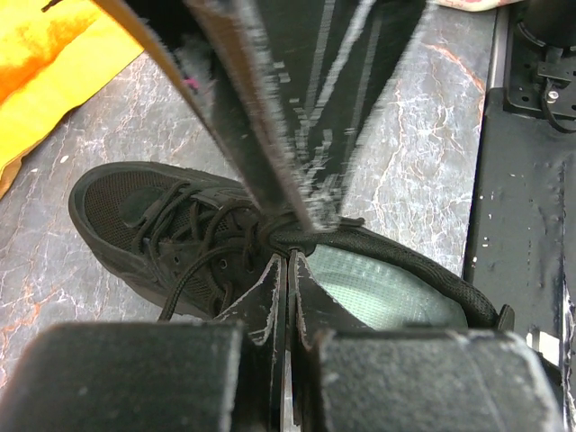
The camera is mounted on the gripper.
Input: Does the shoe at pixel x=181, y=233 appear on the left or right relative to the tool tip?
Output: From what I can see, left.
Input: What's the along-axis gap between the gripper tips and the shoe at pixel x=181, y=233?
Output: 31 mm ahead.
